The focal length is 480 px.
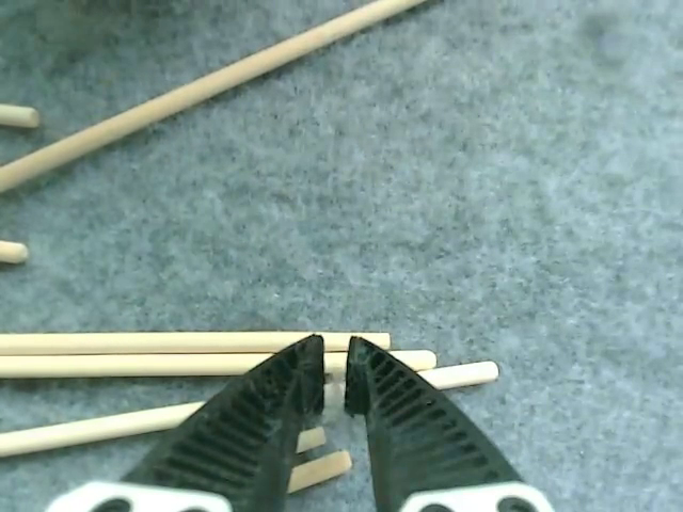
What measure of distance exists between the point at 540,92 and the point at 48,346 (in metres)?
0.163

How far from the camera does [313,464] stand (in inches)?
5.05

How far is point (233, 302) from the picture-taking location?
137 mm

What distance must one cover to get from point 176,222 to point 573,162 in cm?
12.2

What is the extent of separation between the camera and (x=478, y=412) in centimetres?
13.8

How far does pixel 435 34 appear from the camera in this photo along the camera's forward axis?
0.513 ft

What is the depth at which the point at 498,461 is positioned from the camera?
0.084 metres

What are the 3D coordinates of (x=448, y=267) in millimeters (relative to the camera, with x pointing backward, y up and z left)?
(-143, -3, -28)

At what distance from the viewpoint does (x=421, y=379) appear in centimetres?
10.6

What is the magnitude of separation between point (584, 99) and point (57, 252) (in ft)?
0.546

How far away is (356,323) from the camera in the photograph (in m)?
0.139

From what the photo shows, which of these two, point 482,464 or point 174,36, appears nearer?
point 482,464

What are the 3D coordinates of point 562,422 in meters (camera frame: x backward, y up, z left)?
(-0.139, -0.048, -0.060)

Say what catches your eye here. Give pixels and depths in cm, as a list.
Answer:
- grey bench (512,192): 14.8 cm

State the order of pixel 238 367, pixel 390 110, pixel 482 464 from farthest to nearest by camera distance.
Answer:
pixel 390 110 → pixel 238 367 → pixel 482 464

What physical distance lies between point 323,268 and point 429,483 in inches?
2.87

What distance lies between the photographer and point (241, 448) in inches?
3.41
